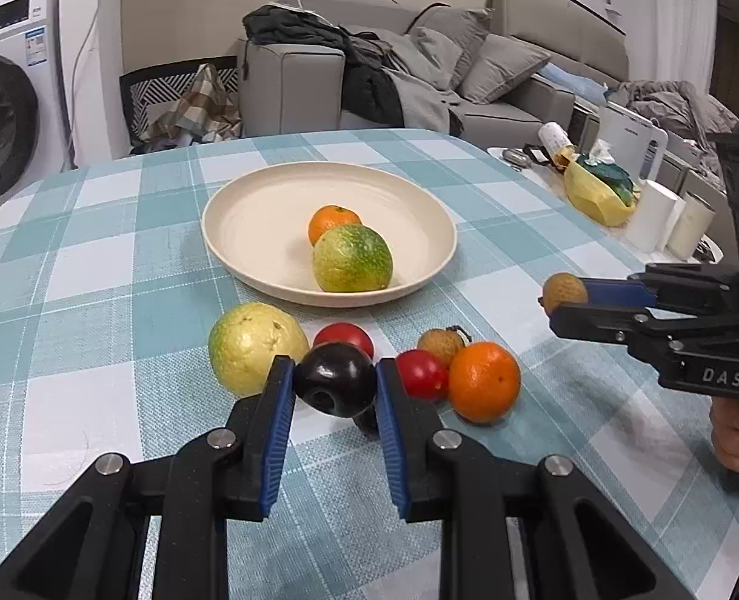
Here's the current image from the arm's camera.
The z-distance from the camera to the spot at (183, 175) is 36 cm.
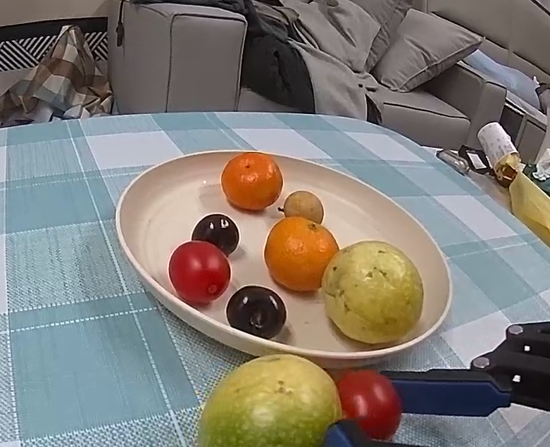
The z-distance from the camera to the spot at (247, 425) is 11 cm.
